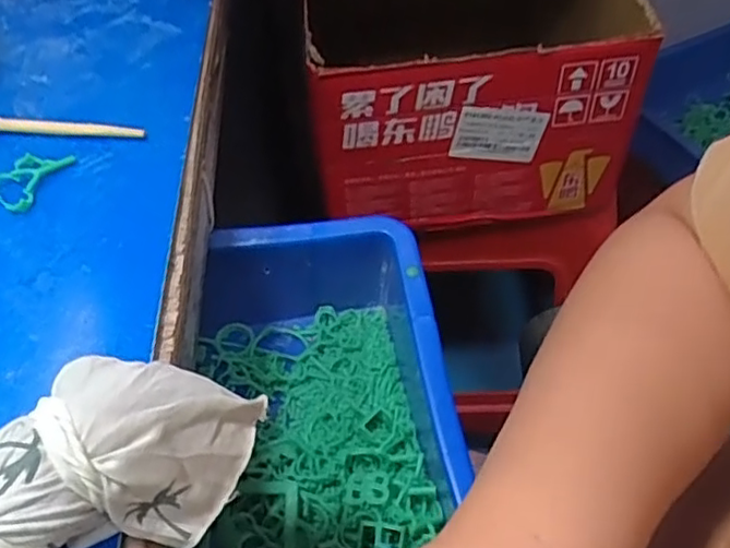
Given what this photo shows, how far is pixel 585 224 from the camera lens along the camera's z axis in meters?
0.68

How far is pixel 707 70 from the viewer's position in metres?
0.89

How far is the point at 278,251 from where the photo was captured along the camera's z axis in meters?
0.39

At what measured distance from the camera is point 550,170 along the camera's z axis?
0.62 meters

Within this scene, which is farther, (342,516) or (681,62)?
(681,62)

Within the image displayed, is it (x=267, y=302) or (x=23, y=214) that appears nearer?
(x=23, y=214)

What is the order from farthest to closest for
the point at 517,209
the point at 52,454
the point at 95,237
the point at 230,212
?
the point at 230,212
the point at 517,209
the point at 95,237
the point at 52,454

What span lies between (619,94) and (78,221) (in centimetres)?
44.2

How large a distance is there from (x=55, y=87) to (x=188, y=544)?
27.1 cm

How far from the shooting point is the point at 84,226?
0.994 feet

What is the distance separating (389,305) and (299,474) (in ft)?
0.41

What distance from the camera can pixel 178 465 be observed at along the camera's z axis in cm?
20.7

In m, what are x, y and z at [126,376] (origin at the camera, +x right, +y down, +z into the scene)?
(-0.074, 0.032, 0.210)

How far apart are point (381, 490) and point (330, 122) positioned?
1.058 ft

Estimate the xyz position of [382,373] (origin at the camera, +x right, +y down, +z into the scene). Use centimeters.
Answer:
(1.0, 6.0, 41.0)

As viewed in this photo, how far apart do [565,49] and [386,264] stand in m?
0.25

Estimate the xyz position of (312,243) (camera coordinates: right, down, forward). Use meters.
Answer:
(-0.030, -0.016, 0.391)

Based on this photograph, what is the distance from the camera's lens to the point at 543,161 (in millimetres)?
615

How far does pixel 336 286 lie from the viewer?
426 millimetres

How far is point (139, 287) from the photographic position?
0.28 meters

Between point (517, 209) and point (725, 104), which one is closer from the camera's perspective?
point (517, 209)

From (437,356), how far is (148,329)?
0.14m

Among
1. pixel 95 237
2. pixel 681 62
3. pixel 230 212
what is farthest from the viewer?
pixel 230 212
